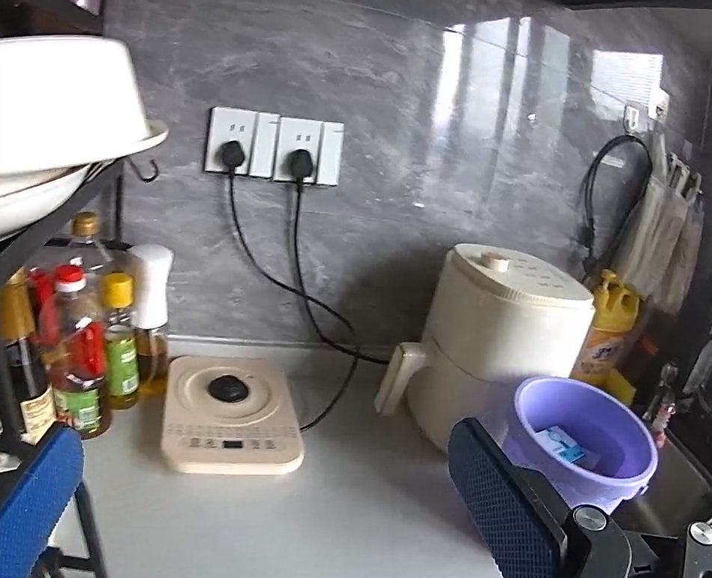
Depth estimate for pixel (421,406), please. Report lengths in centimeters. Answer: about 64.0 cm
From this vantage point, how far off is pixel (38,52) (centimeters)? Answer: about 18.0 cm
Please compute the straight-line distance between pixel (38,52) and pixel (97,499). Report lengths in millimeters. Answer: about 433 mm
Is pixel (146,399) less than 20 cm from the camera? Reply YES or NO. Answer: NO
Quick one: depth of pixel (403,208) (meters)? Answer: about 0.669 m
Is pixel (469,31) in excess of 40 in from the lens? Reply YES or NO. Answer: NO
